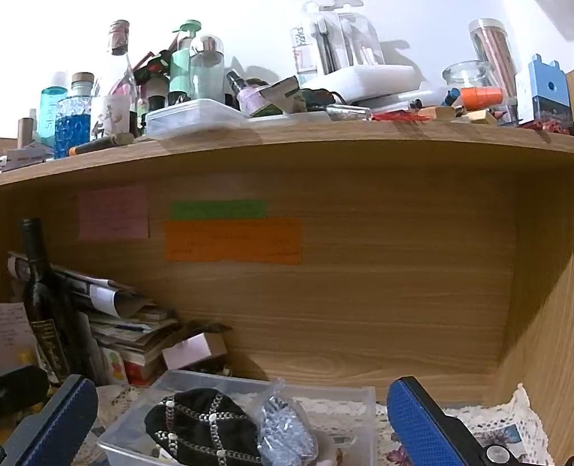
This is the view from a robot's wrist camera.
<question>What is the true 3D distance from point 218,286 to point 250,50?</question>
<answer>It comes to 0.365 meters.</answer>
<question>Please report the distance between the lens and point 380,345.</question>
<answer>It's 0.470 meters away.</answer>
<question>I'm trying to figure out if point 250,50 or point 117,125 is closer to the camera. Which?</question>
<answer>Pretty sure it's point 117,125.</answer>
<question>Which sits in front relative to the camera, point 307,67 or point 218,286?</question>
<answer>Point 307,67.</answer>
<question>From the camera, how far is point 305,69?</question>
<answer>Its depth is about 0.418 meters.</answer>
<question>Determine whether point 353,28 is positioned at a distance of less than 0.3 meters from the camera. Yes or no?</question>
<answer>no</answer>
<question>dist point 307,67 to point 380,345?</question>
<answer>About 0.391 meters apart.</answer>
